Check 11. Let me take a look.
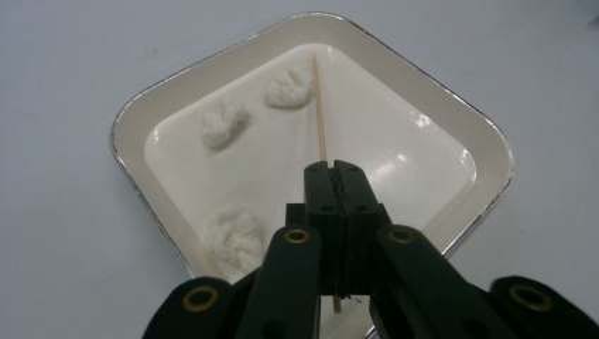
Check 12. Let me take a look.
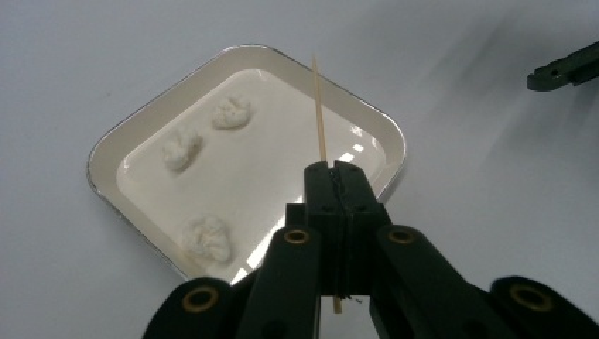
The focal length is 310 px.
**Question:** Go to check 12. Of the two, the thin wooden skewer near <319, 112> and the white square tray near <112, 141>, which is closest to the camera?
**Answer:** Going with the white square tray.

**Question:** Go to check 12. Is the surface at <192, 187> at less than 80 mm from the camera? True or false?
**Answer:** false

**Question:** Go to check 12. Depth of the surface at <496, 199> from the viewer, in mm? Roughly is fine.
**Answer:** Maybe 193 mm.

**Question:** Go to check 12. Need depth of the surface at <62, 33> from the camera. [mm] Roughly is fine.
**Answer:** Maybe 251 mm.

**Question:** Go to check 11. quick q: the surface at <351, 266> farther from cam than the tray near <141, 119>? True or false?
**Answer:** false

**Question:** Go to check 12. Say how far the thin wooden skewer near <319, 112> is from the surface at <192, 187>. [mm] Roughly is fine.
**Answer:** Around 98 mm.

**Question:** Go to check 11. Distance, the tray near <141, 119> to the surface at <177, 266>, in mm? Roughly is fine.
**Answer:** Roughly 76 mm in a straight line.

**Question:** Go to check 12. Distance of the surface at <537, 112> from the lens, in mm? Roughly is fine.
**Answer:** The surface at <537, 112> sits about 233 mm away.

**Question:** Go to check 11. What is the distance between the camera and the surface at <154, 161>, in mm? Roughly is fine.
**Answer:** The surface at <154, 161> sits about 152 mm away.

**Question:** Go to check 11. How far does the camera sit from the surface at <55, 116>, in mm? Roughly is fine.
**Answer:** Depth: 167 mm.

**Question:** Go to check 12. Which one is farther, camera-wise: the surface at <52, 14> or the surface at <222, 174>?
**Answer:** It would be the surface at <52, 14>.

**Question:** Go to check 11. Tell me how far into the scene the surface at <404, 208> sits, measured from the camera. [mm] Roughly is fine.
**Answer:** It's about 144 mm away.

